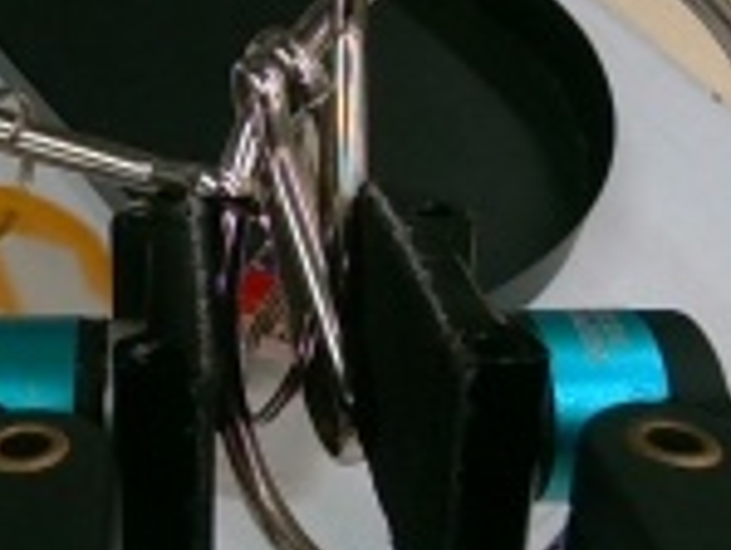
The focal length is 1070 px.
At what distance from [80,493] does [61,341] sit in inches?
0.89

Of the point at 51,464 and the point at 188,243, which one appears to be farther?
the point at 188,243

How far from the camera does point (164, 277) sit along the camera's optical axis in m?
0.088

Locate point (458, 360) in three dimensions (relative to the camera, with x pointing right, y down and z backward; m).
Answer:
(0.006, 0.006, -0.080)

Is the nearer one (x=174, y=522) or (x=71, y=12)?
(x=174, y=522)

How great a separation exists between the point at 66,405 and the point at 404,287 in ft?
0.099

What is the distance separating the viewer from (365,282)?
0.106 m

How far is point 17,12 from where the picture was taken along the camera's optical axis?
15.18 inches

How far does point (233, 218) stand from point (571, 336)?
3.9 cm

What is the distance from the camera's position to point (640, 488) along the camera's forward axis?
2.70 inches

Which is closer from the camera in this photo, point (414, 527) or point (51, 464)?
point (51, 464)

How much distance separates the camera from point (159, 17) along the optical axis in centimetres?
38.7

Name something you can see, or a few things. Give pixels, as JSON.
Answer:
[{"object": "key ring", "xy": [507, 257]}]

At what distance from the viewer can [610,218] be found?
35.8 cm

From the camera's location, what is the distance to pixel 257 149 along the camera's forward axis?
0.113 m

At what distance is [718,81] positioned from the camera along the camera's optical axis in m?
0.410

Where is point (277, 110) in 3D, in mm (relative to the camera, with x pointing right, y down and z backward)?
(-10, -18, -113)

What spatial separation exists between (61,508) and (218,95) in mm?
320
